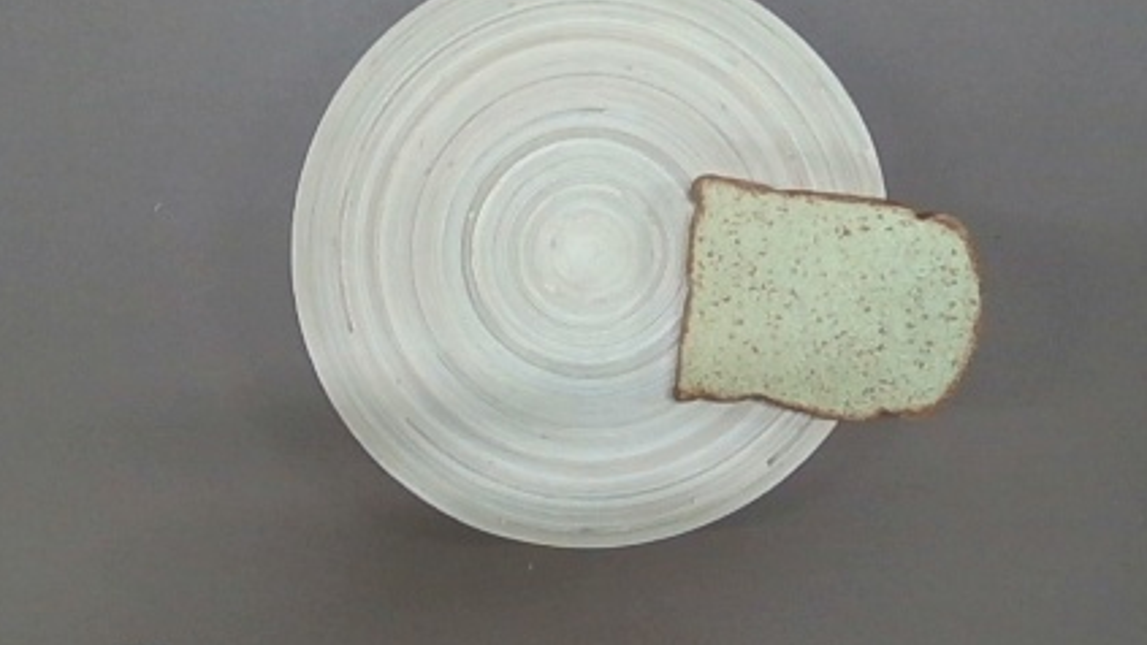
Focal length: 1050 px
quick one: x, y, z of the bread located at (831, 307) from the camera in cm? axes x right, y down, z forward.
(13.5, 1.5, 51.2)
